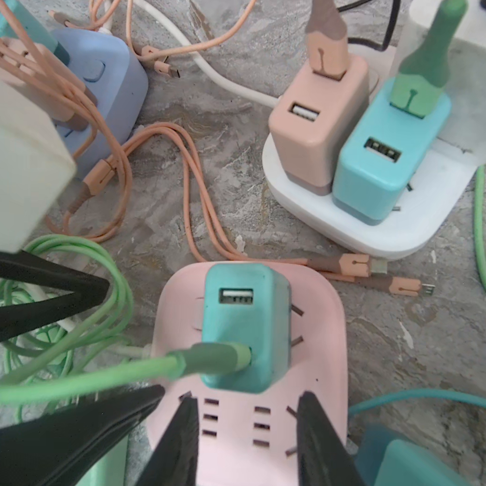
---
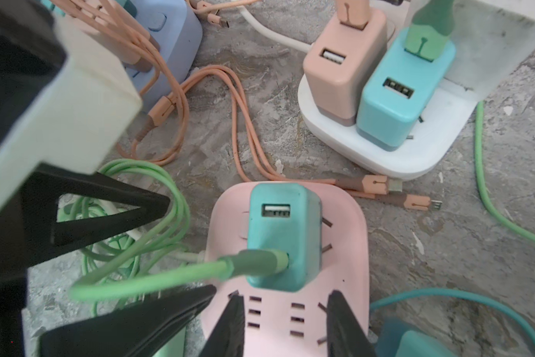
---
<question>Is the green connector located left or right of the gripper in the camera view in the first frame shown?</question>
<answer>right</answer>
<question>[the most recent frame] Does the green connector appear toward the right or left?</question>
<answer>right</answer>
